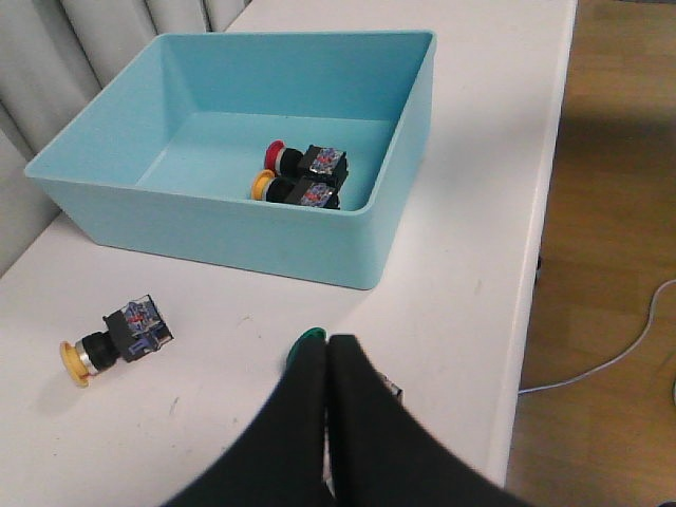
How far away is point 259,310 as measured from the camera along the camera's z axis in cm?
42.0

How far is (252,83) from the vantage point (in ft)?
1.915

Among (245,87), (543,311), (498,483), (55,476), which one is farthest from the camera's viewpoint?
(543,311)

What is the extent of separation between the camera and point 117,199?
410mm

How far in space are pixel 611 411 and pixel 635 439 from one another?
0.061 metres

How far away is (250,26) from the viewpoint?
770 mm

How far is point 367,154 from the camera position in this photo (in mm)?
528

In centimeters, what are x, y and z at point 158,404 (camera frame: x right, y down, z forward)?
(-13.1, 12.7, 38.2)

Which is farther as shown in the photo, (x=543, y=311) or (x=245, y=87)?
(x=543, y=311)

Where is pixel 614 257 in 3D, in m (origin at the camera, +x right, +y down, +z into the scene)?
(0.648, 0.063, 1.227)

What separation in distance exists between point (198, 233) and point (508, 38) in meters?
0.441

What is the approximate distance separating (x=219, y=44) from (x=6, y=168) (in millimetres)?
239

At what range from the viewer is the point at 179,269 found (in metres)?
0.464

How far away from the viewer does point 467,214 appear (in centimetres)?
44.8

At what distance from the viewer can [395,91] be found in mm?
532

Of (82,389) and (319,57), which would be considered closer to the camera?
(82,389)

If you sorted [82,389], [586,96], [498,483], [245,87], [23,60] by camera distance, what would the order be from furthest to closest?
[586,96], [245,87], [23,60], [82,389], [498,483]

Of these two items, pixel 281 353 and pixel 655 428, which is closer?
pixel 281 353

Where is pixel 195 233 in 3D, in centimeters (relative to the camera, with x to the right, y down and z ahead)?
(-11.5, 0.3, 41.9)

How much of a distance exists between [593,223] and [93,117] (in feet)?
3.920

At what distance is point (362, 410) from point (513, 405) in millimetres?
294

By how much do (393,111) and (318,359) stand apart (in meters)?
0.479

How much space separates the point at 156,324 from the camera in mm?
399
